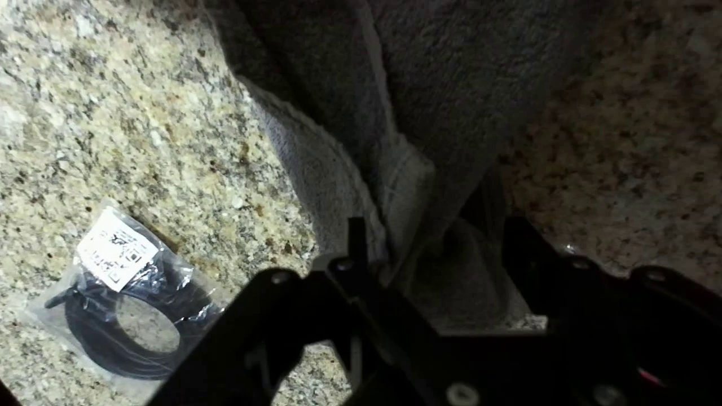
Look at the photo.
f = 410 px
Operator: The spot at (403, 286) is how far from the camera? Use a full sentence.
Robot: The camera sees the spot at (403, 286) at a depth of 19.7 centimeters.
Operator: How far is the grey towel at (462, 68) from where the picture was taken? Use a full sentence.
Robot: The distance from the camera to the grey towel at (462, 68) is 18.8 centimeters.
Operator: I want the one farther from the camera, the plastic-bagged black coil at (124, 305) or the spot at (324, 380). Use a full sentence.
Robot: Of the plastic-bagged black coil at (124, 305) and the spot at (324, 380), the one with the larger depth is the spot at (324, 380).
